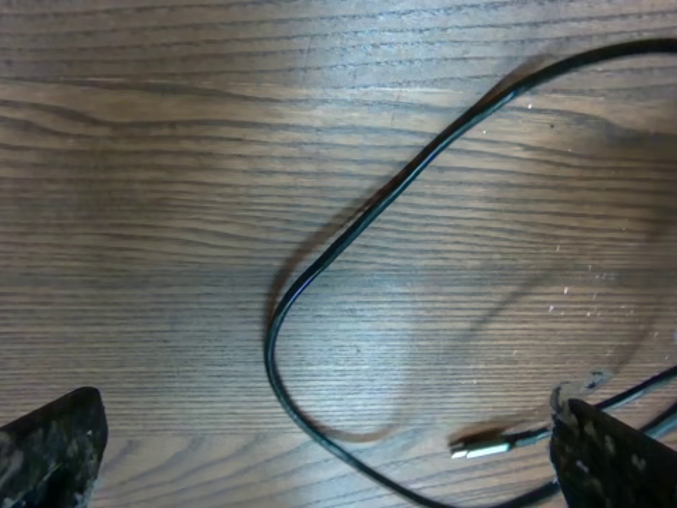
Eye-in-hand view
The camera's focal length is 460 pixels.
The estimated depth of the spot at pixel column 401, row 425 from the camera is 23.4 centimeters.
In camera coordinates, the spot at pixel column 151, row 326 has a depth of 19.9 centimeters.
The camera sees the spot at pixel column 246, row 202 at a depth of 18.1 centimeters.
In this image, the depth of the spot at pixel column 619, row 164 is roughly 19.0 centimeters.
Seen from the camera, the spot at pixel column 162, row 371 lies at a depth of 20.8 centimeters.
